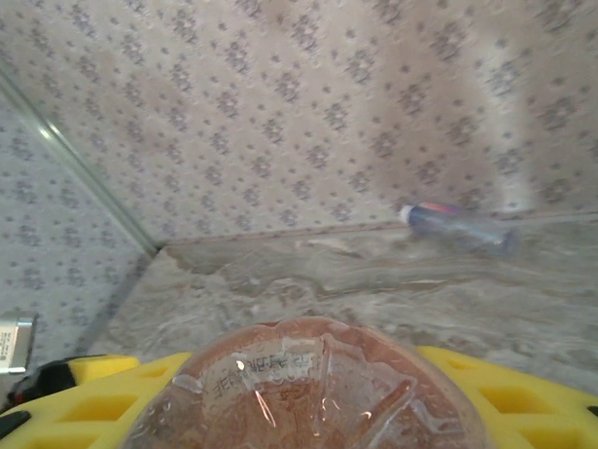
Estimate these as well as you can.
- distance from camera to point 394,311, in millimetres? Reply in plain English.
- Point 394,311 sits about 563 millimetres away.
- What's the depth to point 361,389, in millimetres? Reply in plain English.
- The camera is 67 millimetres from point 361,389.
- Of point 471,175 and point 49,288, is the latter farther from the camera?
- Yes.
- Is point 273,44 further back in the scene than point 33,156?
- No.
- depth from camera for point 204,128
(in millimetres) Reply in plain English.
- About 685 millimetres.
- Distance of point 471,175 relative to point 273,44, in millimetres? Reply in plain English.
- My estimate is 358 millimetres.
